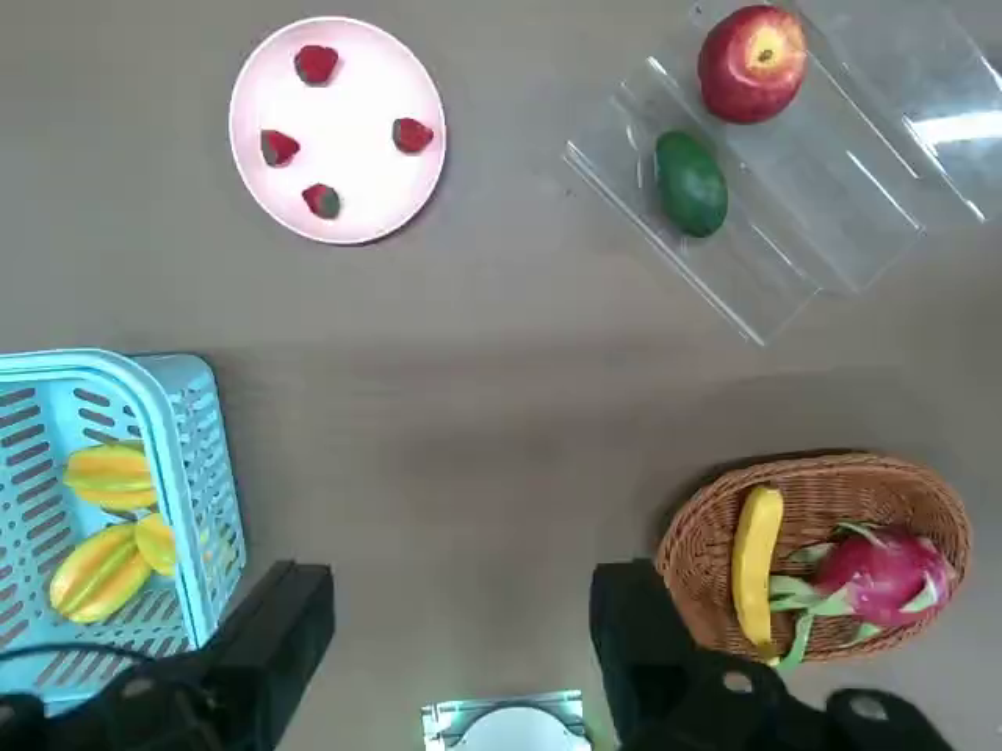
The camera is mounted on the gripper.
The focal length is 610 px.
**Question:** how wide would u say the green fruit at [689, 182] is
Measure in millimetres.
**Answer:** Maybe 61 millimetres.

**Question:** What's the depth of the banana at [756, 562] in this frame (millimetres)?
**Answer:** Close to 653 millimetres.

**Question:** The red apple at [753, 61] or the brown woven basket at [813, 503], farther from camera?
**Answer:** The brown woven basket is the farther one.

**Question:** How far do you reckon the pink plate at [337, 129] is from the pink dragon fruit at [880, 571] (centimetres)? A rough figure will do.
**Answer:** Estimated: 70 centimetres.

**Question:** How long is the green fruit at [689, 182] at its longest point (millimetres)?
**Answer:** 90 millimetres or so.

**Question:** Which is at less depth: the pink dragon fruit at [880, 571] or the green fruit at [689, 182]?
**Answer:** The green fruit is nearer the lens.

